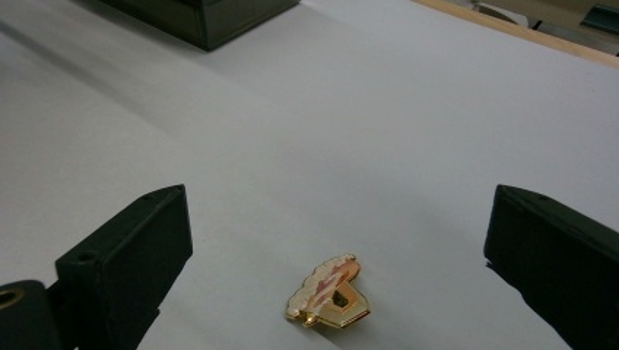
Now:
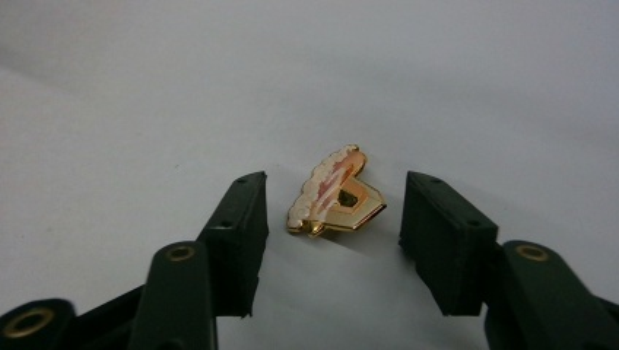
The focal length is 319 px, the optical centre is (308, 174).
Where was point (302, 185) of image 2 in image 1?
[304, 280]
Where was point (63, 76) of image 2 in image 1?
[133, 148]
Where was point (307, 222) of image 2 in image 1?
[303, 313]
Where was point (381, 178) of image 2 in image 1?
[370, 287]
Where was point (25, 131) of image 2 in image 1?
[91, 186]
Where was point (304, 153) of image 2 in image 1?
[310, 253]
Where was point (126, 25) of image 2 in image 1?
[191, 119]
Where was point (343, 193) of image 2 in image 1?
[337, 294]
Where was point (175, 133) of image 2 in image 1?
[210, 213]
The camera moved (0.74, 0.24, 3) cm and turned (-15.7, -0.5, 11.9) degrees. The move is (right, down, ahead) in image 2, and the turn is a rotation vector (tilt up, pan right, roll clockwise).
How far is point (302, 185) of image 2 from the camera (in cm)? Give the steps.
Match in image 1: (304, 280)
Lens distortion: small
Without the rotation = (304, 280) rotated by (15.7, 0.5, -11.9) degrees = (319, 188)
Disparity in x = 319 - 302 = 17 px
Pixels from centre = 319 - 308 = 11 px
Depth = (focal length * move right - pixels from centre * move ahead) / disparity = (319 * 0.74 - 11 * 3) / 17 = (236.06 - 33) / 17 = 203.06 / 17 = 11.9 cm
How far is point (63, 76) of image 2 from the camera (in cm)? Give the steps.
Match in image 1: (133, 148)
Lens distortion: small
Without the rotation = (133, 148) rotated by (15.7, 0.5, -11.9) degrees = (118, 96)
Disparity in x = 118 - 63 = 55 px
Pixels from centre = 118 - 308 = -190 px
Depth = (focal length * move right - pixels from centre * move ahead) / disparity = (319 * 0.74 - (-190) * 3) / 55 = (236.06 - (-570)) / 55 = 806.06 / 55 = 14.7 cm
